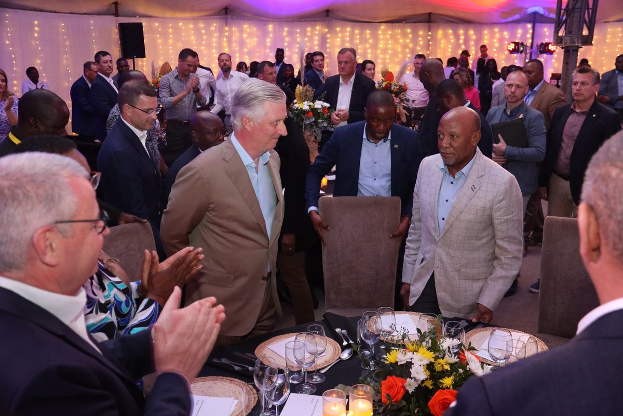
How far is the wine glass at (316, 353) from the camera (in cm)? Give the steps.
Opposite edges: (316, 324), (318, 383)
True span ≈ 22.1 cm
Span in pixels = √((318 − 316)² + (383 − 324)²) = 59 px
Focal length ≈ 520 px
Distance = focal length × true span ÷ span in pixels = 520 × 22.1 ÷ 59 = 194.8 cm
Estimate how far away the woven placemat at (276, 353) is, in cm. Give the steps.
Opposite edges: (254, 350), (341, 351)
True span ≈ 35.0 cm
Span in pixels = √((341 − 254)² + (351 − 350)²) = 87 px
Distance = focal length × true span ÷ span in pixels = 520 × 35.0 ÷ 87 = 209.2 cm
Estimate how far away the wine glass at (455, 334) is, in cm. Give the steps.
Opposite edges: (456, 320), (451, 353)
True span ≈ 13.1 cm
Span in pixels = √((456 − 451)² + (353 − 320)²) = 33 px
Distance = focal length × true span ÷ span in pixels = 520 × 13.1 ÷ 33 = 206.4 cm
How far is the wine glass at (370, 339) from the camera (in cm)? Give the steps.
Opposite edges: (365, 316), (373, 369)
True span ≈ 21.4 cm
Span in pixels = √((373 − 365)² + (369 − 316)²) = 54 px
Distance = focal length × true span ÷ span in pixels = 520 × 21.4 ÷ 54 = 206.1 cm
